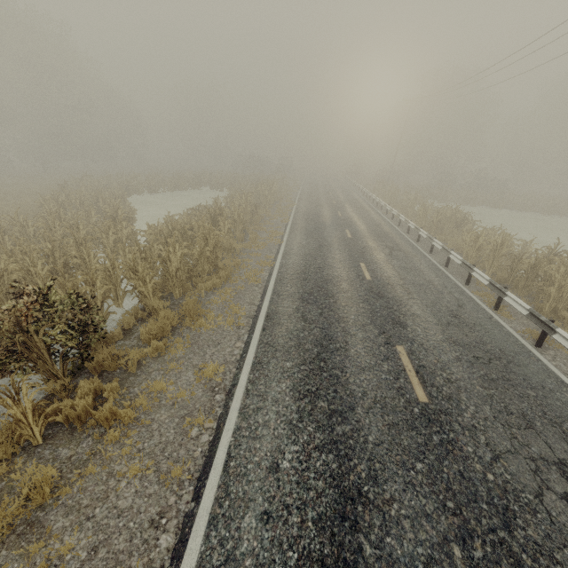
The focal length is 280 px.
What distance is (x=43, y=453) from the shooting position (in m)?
4.59

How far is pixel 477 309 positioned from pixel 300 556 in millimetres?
8879

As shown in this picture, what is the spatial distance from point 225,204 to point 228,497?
65.3 feet

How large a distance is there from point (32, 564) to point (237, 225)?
14.4 meters

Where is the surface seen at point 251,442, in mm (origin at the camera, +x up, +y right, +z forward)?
(-2632, -538, 4719)

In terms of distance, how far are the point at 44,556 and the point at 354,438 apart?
4.35 meters

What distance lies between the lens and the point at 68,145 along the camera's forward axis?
34094 millimetres

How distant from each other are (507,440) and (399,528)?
268cm

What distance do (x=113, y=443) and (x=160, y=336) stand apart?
3.00 meters

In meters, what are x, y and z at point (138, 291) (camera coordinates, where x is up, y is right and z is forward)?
(-0.22, -4.22, 8.26)

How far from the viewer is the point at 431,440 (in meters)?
4.79

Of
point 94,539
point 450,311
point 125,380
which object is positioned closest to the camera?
point 94,539

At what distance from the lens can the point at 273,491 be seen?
404cm

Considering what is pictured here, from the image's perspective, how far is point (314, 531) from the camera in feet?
11.9

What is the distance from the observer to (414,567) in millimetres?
3311

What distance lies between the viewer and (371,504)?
389cm

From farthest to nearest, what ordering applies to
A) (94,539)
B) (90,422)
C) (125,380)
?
(125,380) → (90,422) → (94,539)

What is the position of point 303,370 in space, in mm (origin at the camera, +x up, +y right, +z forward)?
(-1907, 420, 6258)

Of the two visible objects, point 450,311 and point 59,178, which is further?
point 59,178

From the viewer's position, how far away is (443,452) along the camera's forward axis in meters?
4.61

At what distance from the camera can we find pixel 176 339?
286 inches

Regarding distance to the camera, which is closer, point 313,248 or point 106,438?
point 106,438

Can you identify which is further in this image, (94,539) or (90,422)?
(90,422)
